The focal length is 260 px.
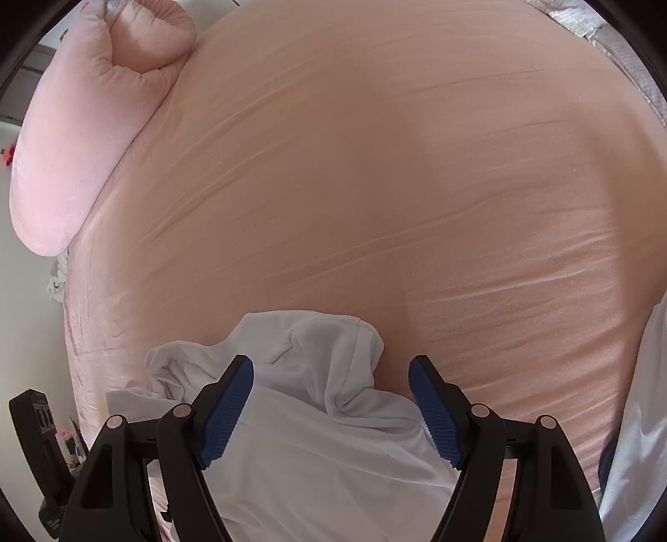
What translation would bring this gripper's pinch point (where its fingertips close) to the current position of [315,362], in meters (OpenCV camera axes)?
(-0.010, 0.003, 0.004)

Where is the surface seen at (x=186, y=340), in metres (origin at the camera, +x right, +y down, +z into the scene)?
(-0.129, 0.045, 0.198)

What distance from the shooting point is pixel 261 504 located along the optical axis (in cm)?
14.6

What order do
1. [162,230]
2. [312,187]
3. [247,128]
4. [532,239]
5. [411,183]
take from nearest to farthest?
[532,239]
[411,183]
[312,187]
[247,128]
[162,230]

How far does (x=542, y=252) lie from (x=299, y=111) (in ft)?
0.651

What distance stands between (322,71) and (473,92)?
13.3 centimetres

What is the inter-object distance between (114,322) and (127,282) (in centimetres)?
8.8

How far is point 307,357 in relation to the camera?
136 millimetres

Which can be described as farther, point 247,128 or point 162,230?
point 162,230

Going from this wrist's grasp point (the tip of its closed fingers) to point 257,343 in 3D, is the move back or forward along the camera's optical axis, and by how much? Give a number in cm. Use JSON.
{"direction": "forward", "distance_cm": 2.5}

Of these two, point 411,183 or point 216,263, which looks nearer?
point 411,183

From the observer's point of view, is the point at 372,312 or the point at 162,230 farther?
the point at 162,230

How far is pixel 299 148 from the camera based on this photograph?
16.6 cm

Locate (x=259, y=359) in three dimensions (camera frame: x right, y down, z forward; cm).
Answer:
(-4.6, 4.4, 15.3)

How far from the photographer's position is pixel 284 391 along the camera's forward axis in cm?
14.5

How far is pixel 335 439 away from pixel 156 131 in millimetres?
511

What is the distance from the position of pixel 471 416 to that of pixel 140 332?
331 mm

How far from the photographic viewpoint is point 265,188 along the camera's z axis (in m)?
0.175

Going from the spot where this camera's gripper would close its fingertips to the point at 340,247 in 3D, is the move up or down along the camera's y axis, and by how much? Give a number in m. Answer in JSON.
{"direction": "up", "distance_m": 0.061}

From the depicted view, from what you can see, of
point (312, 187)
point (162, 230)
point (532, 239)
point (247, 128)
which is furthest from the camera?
point (162, 230)

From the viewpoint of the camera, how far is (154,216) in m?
0.255

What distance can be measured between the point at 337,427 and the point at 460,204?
138 millimetres

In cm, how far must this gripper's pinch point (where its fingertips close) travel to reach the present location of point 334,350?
0.5

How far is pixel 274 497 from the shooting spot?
14.3cm

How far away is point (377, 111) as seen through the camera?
0.144 meters

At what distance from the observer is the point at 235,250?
7.10 inches

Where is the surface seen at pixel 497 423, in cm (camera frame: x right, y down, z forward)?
(5.2, 4.2, 6.0)
